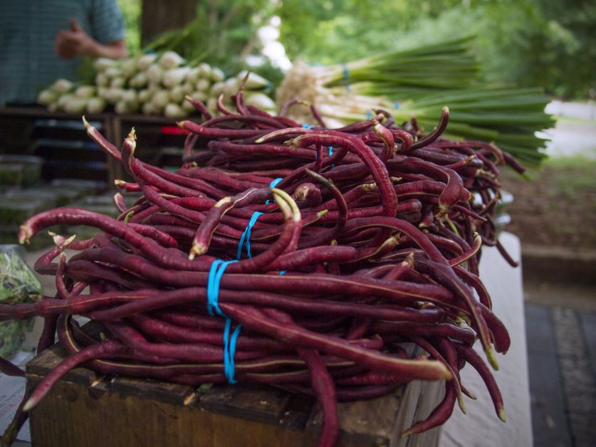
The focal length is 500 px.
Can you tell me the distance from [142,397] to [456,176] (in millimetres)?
830

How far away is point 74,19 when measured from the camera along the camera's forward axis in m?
4.16

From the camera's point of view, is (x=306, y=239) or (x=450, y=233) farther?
(x=450, y=233)

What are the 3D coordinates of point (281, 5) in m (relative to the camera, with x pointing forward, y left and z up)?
(10.63, 0.35, 4.67)

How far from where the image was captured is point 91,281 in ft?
3.62

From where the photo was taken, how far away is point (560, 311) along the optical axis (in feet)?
16.2

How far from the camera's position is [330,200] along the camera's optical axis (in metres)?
1.20

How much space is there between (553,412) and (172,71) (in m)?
3.59

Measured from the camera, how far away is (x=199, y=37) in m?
4.45

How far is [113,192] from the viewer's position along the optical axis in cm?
390

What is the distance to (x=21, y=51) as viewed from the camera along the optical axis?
4.38 metres

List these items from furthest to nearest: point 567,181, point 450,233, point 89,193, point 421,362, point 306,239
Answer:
point 567,181, point 89,193, point 450,233, point 306,239, point 421,362

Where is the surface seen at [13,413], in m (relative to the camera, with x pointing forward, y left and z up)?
(1.30, 0.74, -0.50)

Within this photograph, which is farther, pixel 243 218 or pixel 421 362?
pixel 243 218

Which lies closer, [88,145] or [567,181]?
[88,145]

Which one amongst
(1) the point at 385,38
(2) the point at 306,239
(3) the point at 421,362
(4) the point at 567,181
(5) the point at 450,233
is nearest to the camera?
(3) the point at 421,362

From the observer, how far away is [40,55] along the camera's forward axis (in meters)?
4.43

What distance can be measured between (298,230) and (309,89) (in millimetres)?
2158

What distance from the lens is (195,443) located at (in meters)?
1.01

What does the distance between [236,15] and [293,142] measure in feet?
50.5

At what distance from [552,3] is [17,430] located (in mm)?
10018

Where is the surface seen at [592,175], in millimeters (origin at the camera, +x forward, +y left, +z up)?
(8555, -5065, 828)

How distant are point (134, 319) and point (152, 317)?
0.12 ft
